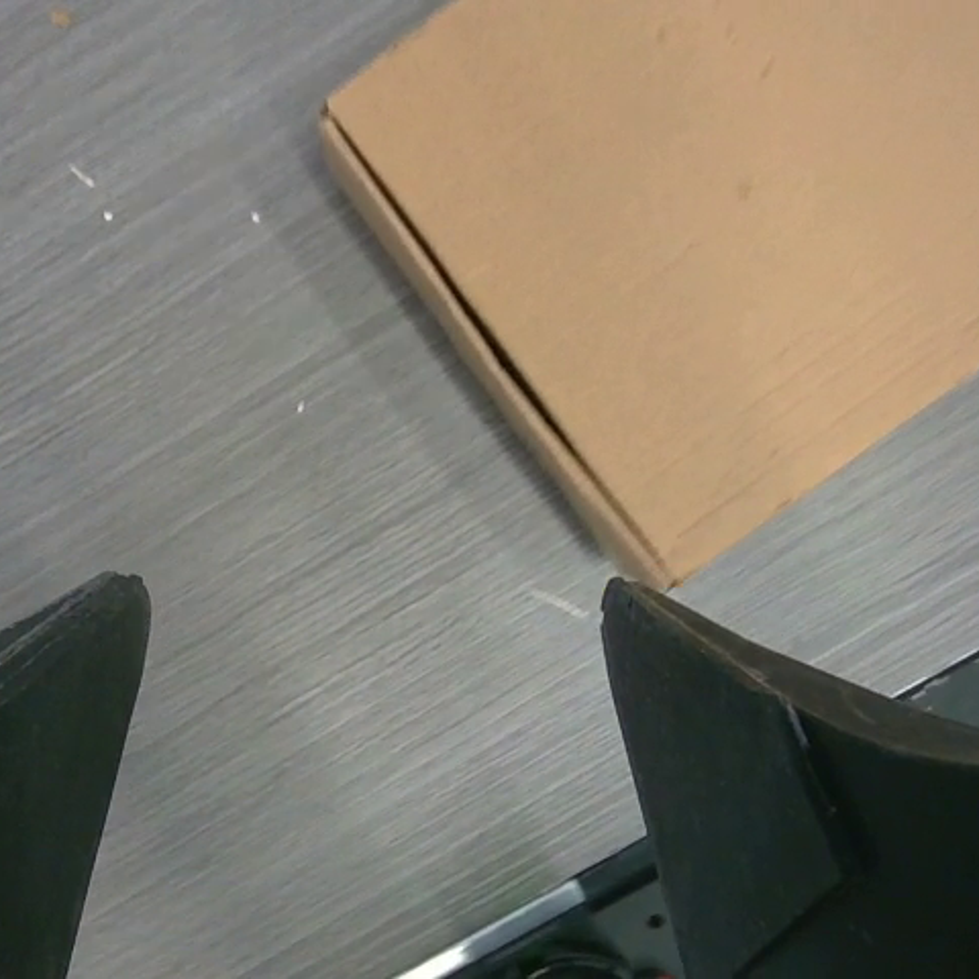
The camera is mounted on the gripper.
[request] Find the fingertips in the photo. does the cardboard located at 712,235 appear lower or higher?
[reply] In the photo, the cardboard located at 712,235 appears higher than the fingertips.
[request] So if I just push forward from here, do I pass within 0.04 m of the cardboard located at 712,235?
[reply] nope
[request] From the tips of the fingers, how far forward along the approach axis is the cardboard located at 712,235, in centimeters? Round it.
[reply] The cardboard located at 712,235: 13 cm.
